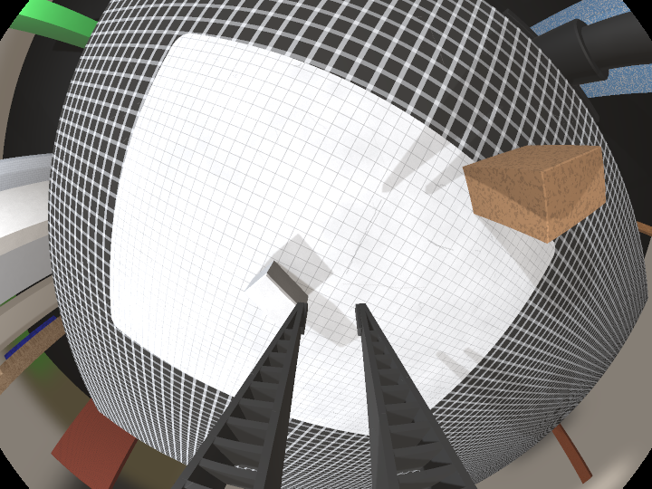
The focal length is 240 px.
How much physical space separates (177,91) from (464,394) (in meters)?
0.467

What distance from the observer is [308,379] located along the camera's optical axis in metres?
0.227

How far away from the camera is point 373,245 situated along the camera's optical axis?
0.596ft

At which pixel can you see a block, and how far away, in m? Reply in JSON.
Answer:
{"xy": [275, 292], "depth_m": 0.165}

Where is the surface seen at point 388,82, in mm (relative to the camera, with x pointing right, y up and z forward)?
(46, 119, 144)

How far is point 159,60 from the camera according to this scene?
132mm

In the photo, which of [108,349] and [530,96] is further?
[108,349]

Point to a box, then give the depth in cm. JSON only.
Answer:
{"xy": [538, 187], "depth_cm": 8.7}

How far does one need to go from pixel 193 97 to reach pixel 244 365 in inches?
10.24

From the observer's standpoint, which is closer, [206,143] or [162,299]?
[206,143]

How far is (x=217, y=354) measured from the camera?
0.220 meters

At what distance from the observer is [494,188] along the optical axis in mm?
129

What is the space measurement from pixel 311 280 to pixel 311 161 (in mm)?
92

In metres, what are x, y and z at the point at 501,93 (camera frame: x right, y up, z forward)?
(0.153, 0.131, 0.139)

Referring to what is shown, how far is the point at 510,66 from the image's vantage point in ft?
0.423

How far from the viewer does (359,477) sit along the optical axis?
0.340 m

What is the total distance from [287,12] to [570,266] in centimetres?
40.6

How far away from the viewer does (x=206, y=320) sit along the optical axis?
206mm

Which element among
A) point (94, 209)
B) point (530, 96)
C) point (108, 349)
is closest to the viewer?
point (530, 96)
